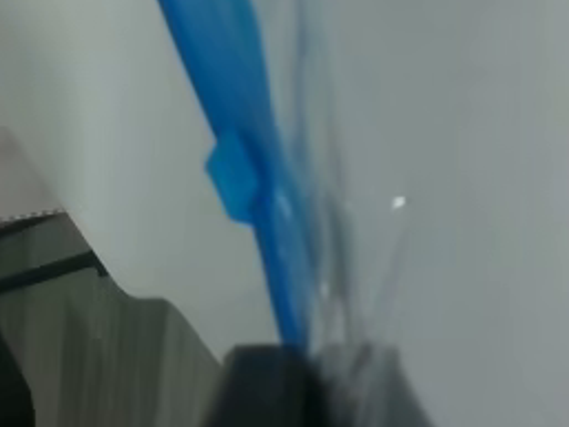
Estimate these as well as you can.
which one is more distant the surface at (348, 16) or the surface at (107, 91)
Tell me briefly.
Answer: Probably the surface at (107, 91).
Tell me the distance from the viewpoint to the surface at (40, 111). I need it in cm. Answer in a sentence.
Answer: I'd estimate 60.5cm.
Which is nearest the camera out of the surface at (122, 138) and the surface at (481, 200)? Answer in a sentence.
Answer: The nearer one is the surface at (481, 200).
What is the depth value of the surface at (65, 346) in cm? Answer in a sentence.
Answer: The camera is 271.1cm from the surface at (65, 346).
Report the depth value at the surface at (118, 211). I need it in cm. Tell me briefly.
Answer: Looks like 53.3cm.
Length of the straight line joining the surface at (40, 111) and the surface at (65, 346) in cm? Tell me briefly.
Answer: Estimated: 215.4cm.
Estimate, in the real 3D scene, the distance from the surface at (481, 200) to the surface at (107, 91). I need it in cm. Tell me briefly.
Answer: Estimated: 23.9cm.
